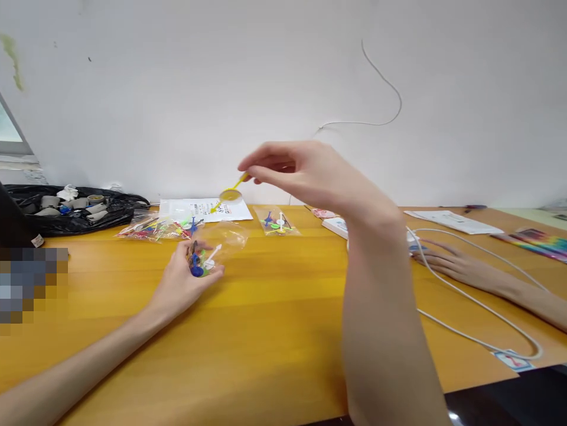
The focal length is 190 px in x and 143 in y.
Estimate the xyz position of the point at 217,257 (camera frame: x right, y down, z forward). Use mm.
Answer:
(-136, 126, 373)

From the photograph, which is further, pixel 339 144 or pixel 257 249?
pixel 339 144

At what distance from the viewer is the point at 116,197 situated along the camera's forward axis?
1.398 feet

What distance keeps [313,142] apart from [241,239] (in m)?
0.201

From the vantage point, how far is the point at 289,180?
179mm

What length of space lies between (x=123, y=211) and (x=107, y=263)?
0.552ft

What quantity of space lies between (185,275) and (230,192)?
17.1 centimetres

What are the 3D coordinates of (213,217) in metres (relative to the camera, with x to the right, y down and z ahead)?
(-0.209, 0.018, 0.535)

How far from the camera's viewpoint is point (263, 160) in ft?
0.698

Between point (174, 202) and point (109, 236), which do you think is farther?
point (174, 202)

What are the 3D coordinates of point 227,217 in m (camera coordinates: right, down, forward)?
(-0.169, 0.018, 0.551)

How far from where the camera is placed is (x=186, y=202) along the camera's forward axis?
1.808 ft

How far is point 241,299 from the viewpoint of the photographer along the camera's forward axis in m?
0.300

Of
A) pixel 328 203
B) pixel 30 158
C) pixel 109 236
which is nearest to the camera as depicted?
pixel 328 203

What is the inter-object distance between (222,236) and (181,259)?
0.078 m

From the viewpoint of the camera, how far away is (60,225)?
1.036 feet

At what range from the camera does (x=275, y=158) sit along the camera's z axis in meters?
0.216

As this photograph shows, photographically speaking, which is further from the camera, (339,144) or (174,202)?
(339,144)

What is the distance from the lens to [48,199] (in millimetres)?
352

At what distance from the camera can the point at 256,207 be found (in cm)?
60.7

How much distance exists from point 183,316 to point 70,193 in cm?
56.6

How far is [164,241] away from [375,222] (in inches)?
16.18

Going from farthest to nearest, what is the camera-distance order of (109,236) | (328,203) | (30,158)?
(30,158), (109,236), (328,203)
